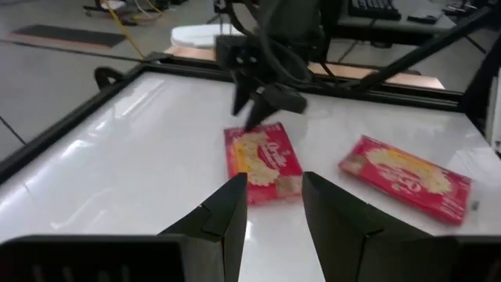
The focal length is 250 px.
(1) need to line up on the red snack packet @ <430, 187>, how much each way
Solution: 23.3 centimetres to the right and 11.8 centimetres down
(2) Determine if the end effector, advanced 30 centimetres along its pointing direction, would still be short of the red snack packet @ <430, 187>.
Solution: nope
